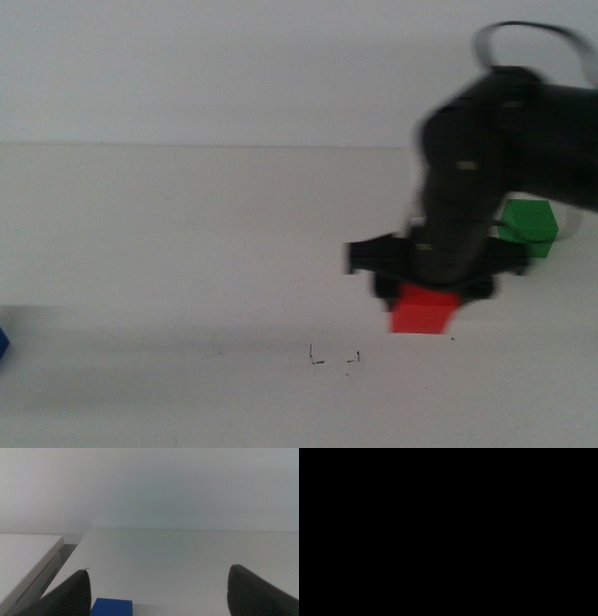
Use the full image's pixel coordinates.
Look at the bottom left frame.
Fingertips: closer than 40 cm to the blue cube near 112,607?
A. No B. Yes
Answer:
B
